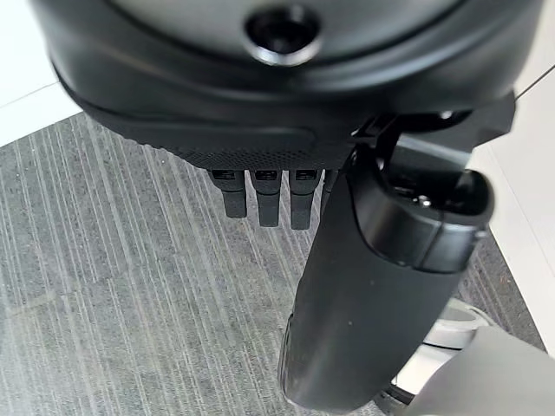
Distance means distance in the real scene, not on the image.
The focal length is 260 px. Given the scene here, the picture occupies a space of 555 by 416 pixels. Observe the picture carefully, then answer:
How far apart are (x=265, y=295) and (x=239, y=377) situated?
0.169m

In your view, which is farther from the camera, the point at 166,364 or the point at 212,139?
the point at 166,364

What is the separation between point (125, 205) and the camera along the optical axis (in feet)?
1.931

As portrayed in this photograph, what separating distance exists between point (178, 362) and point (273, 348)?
0.653 feet

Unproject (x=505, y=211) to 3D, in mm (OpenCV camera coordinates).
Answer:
(381, -13, 465)

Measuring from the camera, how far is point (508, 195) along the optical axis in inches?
17.53

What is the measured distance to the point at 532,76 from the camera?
34.0 cm

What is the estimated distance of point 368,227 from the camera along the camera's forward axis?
0.062 m

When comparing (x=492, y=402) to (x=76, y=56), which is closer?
(x=76, y=56)

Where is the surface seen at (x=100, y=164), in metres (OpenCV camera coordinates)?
(-0.440, -0.125, 0.605)

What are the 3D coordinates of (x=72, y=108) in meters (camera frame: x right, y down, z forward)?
(-0.510, -0.256, 0.609)

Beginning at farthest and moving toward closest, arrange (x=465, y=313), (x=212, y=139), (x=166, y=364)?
(x=166, y=364)
(x=465, y=313)
(x=212, y=139)

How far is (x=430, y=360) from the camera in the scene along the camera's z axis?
0.188m

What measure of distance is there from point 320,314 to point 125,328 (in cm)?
62.5

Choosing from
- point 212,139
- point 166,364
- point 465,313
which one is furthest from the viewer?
point 166,364

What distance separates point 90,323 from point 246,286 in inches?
13.58

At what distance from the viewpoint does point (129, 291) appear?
563mm

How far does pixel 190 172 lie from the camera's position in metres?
0.589

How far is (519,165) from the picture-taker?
406 millimetres

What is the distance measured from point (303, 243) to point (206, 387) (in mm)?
350

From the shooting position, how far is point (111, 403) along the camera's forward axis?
1.750 ft

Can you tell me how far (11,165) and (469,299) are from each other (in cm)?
106.5

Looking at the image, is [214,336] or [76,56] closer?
[76,56]
